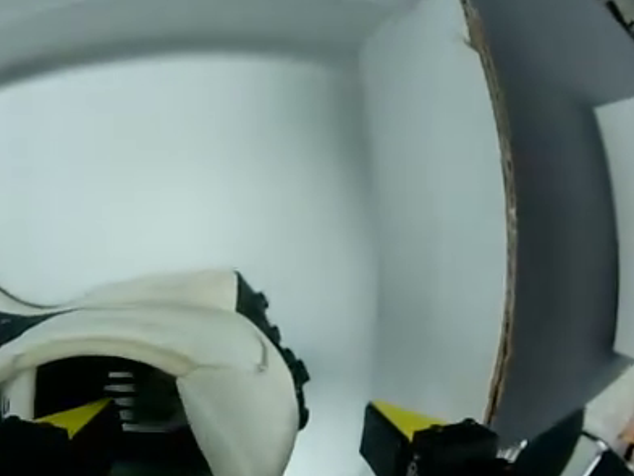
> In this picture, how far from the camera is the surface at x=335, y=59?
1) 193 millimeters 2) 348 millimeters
1
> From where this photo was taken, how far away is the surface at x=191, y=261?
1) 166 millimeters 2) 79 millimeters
1
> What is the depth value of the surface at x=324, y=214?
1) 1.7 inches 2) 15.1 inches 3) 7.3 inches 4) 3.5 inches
3
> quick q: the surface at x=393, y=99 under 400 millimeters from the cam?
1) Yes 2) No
1
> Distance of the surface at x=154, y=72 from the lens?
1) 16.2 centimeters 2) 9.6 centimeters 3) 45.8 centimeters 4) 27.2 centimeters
1
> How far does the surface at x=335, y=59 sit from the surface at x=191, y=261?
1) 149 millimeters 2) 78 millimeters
1
